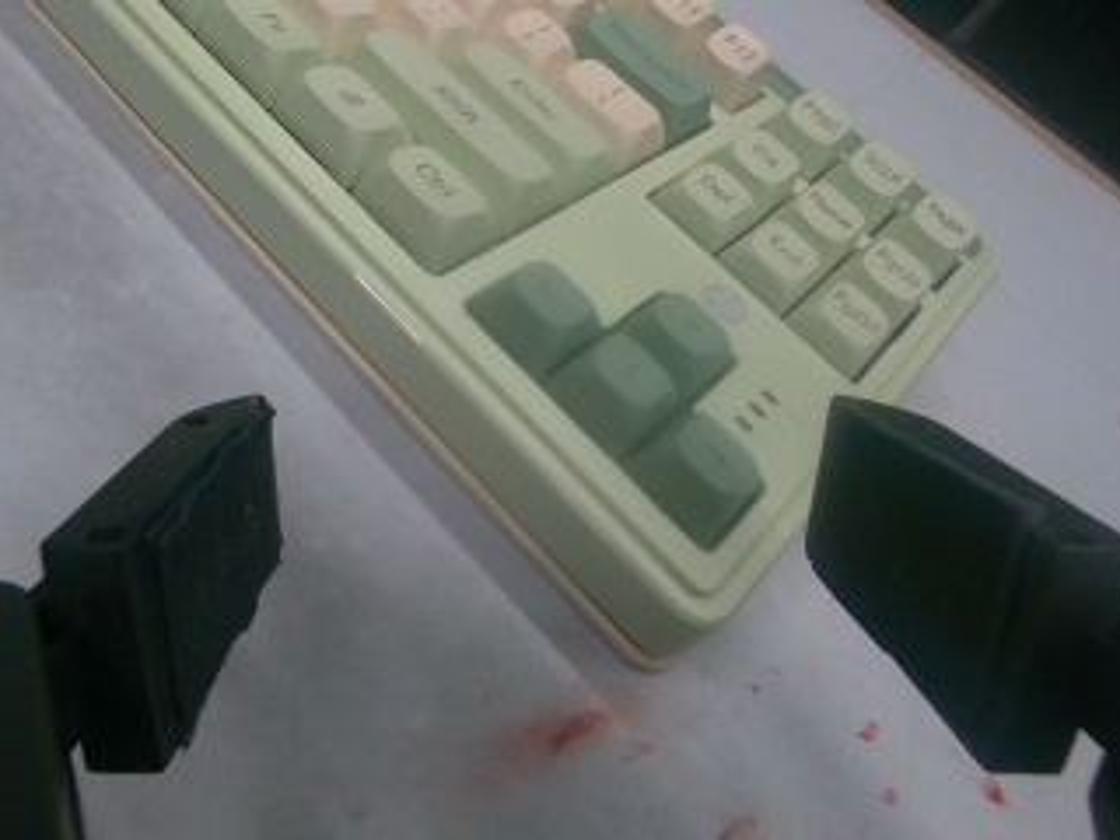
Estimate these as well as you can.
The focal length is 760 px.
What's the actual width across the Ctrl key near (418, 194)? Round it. I'd say 2 cm.
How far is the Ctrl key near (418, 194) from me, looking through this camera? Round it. Around 13 cm.
